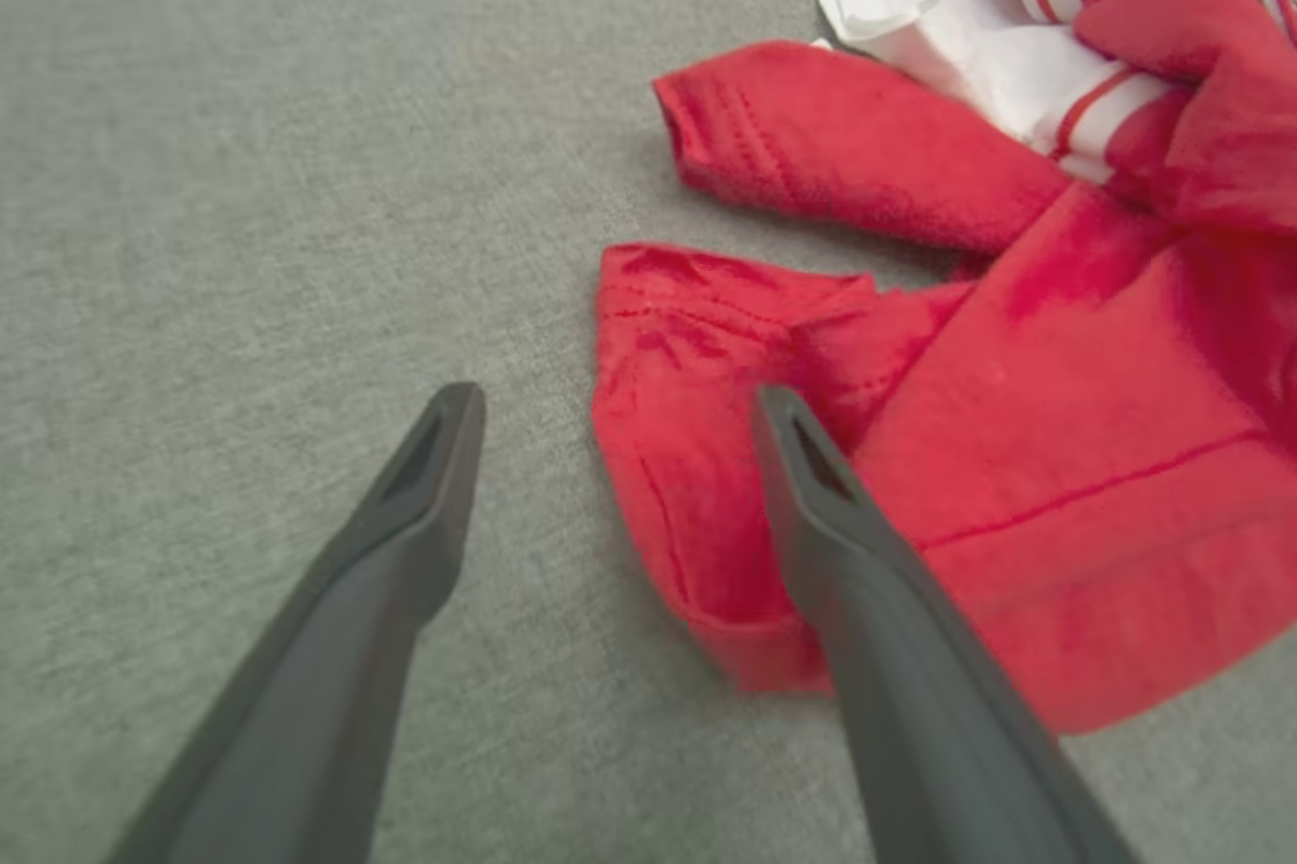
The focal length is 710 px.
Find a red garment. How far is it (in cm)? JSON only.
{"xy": [1134, 411], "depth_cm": 11.2}
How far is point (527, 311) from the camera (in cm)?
13.5
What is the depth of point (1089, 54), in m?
0.171
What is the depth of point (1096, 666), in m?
0.113
